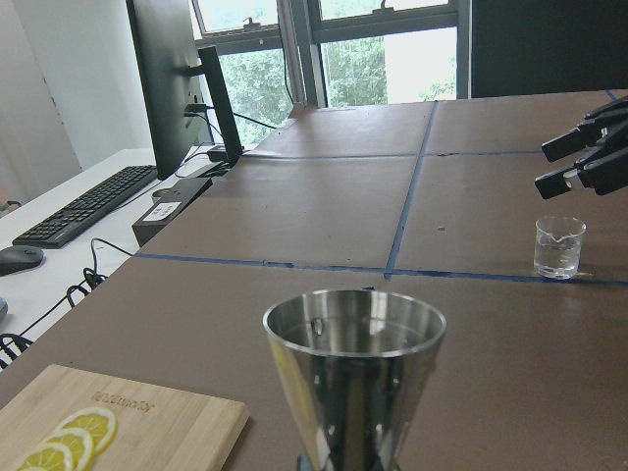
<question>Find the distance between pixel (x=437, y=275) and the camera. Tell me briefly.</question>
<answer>The depth is 55.8 cm.</answer>
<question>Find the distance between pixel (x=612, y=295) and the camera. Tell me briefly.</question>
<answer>The depth is 48.2 cm.</answer>
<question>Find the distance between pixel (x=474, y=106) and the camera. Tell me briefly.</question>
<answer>The depth is 113.6 cm.</answer>
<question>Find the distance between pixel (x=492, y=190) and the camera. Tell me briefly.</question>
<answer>The depth is 72.7 cm.</answer>
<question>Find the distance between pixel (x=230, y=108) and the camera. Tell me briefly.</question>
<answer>The depth is 108.0 cm.</answer>
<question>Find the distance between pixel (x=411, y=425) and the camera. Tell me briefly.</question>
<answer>The depth is 38.4 cm.</answer>
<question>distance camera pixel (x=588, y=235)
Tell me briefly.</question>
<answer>That's 58.3 cm.</answer>
